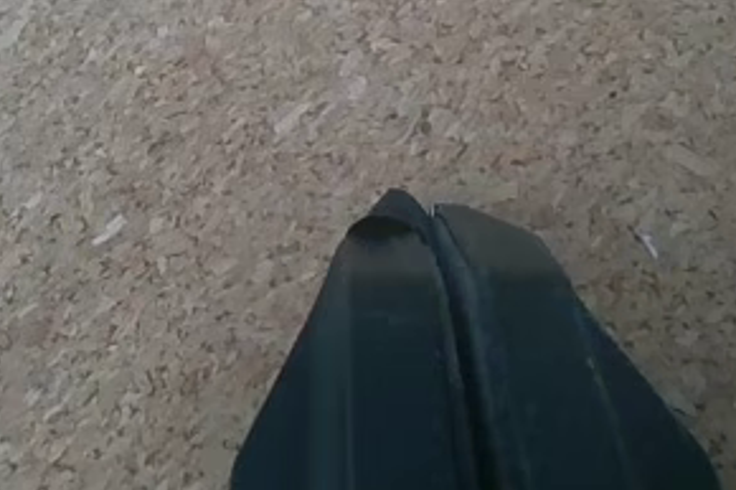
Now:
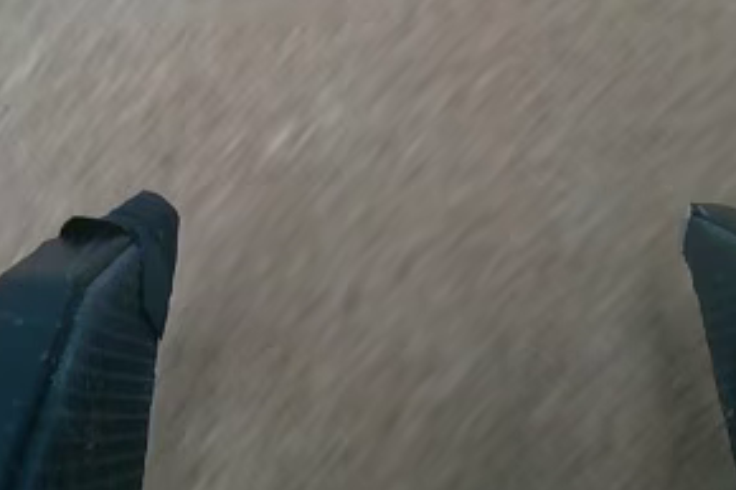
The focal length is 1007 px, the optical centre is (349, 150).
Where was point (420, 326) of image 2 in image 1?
hidden
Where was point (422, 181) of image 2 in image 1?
[465, 165]
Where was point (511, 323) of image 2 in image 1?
hidden
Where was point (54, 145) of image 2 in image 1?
[38, 121]
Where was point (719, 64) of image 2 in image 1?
out of view
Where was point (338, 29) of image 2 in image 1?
out of view
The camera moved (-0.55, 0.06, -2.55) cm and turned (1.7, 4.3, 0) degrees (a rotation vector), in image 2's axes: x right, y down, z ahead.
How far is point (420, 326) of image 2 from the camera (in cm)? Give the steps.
Same point in image 1: hidden, so can't triangulate
Depth by eye ≈ 12.4 cm
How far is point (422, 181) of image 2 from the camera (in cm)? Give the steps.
Same point in image 1: (465, 165)
Lens distortion: small
Corrected for the turn = (465, 165) rotated by (-1.7, -4.3, 0) degrees = (389, 195)
Disparity in x = 389 - 422 = -33 px
Pixels from centre = 389 - 349 = 40 px
Depth = (focal length × move right - pixels from centre × move ahead) / disparity = (1007 × (-0.55) - 40 × (-2.55)) / (-33) = (-553.85 - (-102)) / (-33) = -451.85 / (-33) = 13.7 cm
